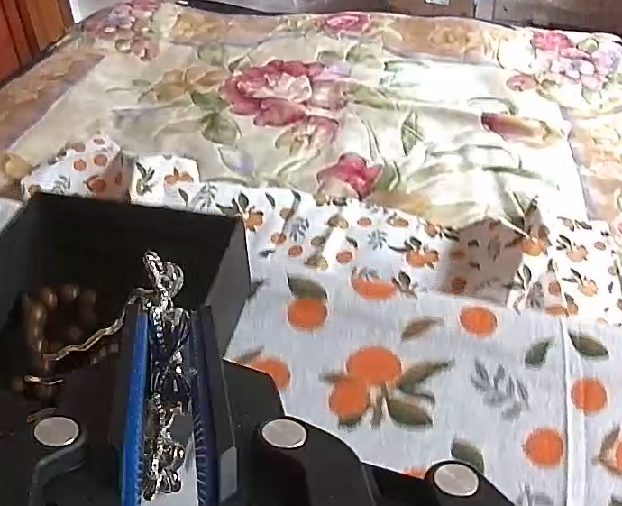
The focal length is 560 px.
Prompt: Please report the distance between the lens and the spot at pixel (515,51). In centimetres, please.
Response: 114.5 centimetres

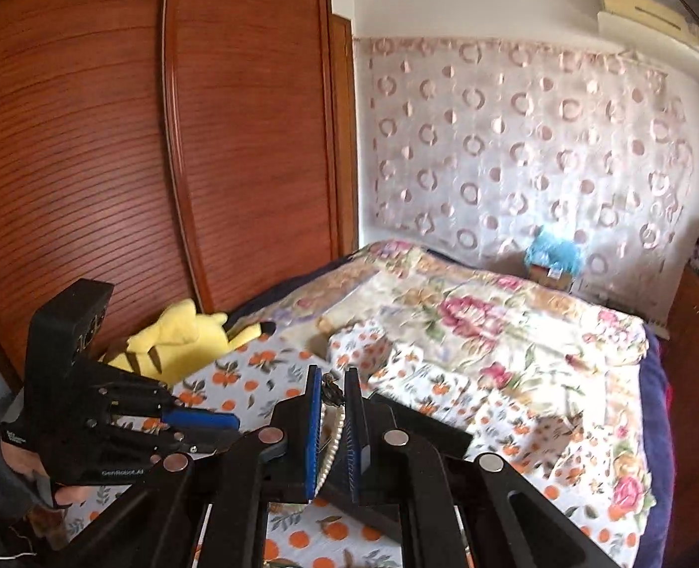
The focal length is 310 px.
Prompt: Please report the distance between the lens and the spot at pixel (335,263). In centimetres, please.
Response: 139.9 centimetres

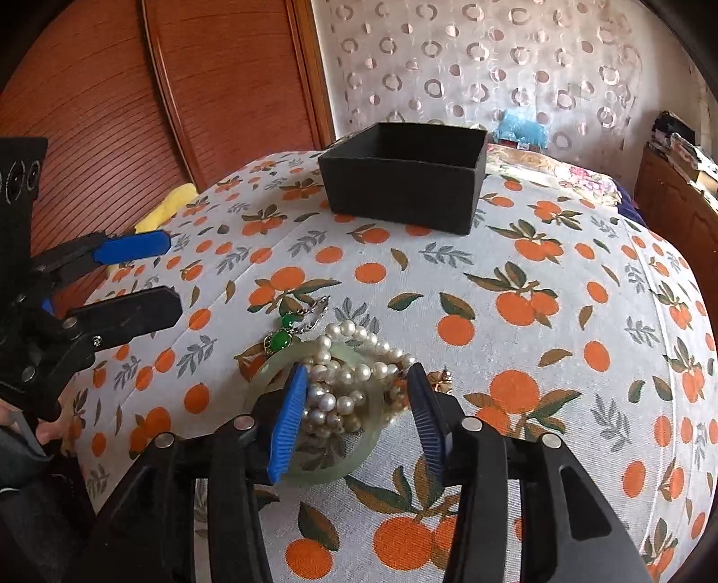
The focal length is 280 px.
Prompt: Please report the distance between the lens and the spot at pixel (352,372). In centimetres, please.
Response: 11.5 centimetres

